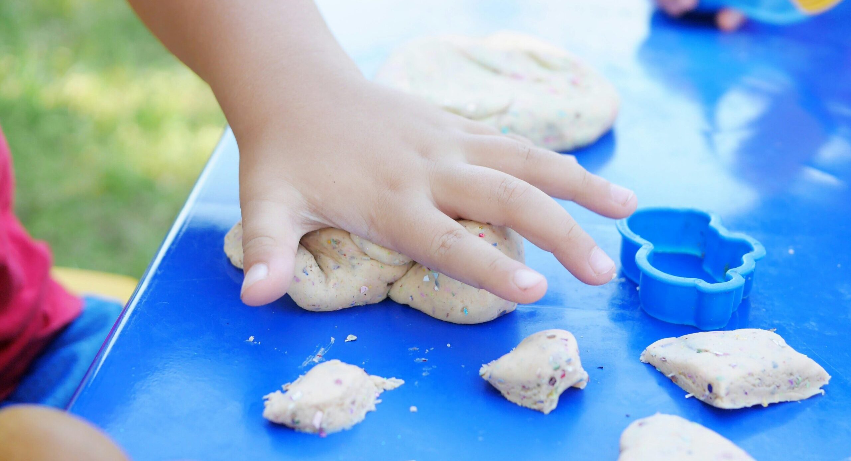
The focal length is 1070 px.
The flattened dough lump at (385, 273) is at a depth of 33.5 cm.
In the real scene, the point at (483, 52) and the flattened dough lump at (385, 273) are separated by 16.7 cm, point to point.
From the look of it, the point at (595, 384) is 30.5 cm from the camera.
The point at (483, 52) appears at a camera distance of 46.9 cm.
The point at (211, 190) sits 39.9 cm from the camera.
A string stretched from the point at (387, 208) to the point at (211, 190) would measure 9.6 cm.
